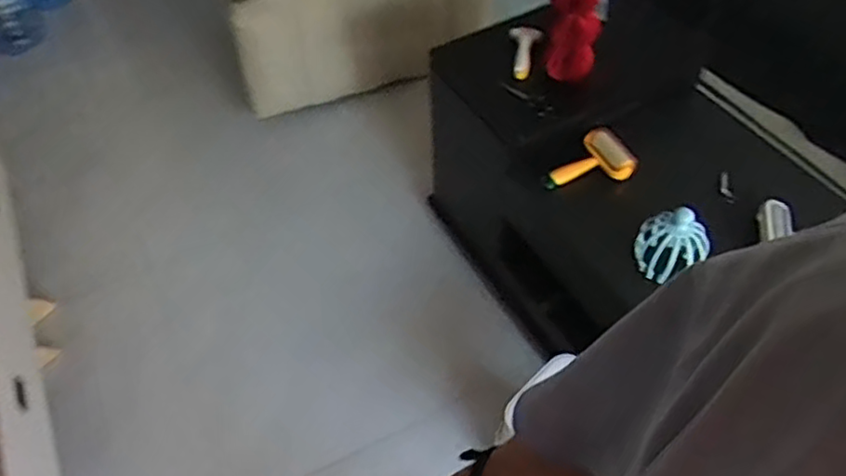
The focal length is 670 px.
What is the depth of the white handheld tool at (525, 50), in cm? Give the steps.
Edge pixels: (532, 27), (514, 79)
Physical span across the view ≈ 12.5 cm
Span in pixels = sqrt((532 - 514)^2 + (79 - 27)^2) = 55 px
Depth = focal length * physical span / span in pixels = 670 * 12.5 / 55 = 152.3 cm
